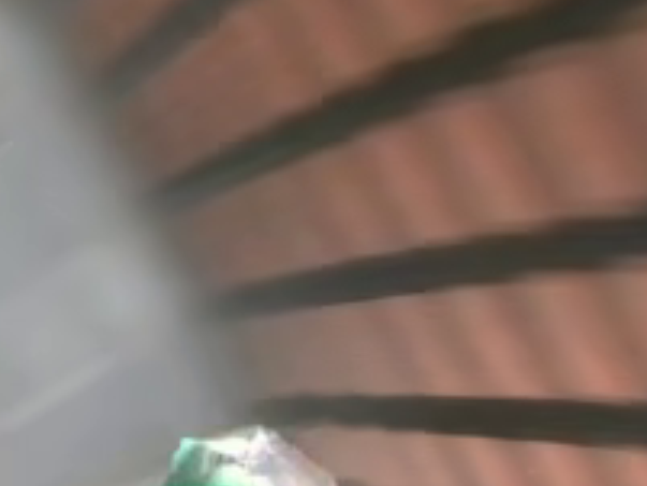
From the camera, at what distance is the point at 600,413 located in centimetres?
19.3

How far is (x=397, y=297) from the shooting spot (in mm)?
226

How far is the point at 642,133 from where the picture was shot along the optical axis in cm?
15.7

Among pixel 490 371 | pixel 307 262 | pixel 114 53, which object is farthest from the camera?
pixel 114 53

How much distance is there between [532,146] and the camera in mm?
173

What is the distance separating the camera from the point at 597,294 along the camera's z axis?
7.07 inches

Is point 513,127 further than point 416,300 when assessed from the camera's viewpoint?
No

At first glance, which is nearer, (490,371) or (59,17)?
(490,371)

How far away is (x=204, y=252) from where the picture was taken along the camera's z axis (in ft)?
0.95

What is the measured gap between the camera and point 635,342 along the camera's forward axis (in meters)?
0.18

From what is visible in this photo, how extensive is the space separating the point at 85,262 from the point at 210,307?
4.0 centimetres

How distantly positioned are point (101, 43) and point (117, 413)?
0.11 metres

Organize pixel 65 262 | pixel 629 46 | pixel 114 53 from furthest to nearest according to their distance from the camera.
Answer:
pixel 65 262, pixel 114 53, pixel 629 46

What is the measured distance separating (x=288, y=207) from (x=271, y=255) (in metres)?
0.02

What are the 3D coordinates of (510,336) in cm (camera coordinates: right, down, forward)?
(3.3, 1.8, 20.3)

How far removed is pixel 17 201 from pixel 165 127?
0.189 feet

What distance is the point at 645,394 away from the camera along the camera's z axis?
18.2cm

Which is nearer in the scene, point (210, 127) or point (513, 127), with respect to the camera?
point (513, 127)

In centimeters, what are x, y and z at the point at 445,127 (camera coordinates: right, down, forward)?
(2.0, -1.9, 18.7)

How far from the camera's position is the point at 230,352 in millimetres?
307

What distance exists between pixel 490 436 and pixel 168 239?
119 mm

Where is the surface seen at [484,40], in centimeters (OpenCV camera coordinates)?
(2.3, -3.1, 17.0)

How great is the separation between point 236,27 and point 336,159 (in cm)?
3.5
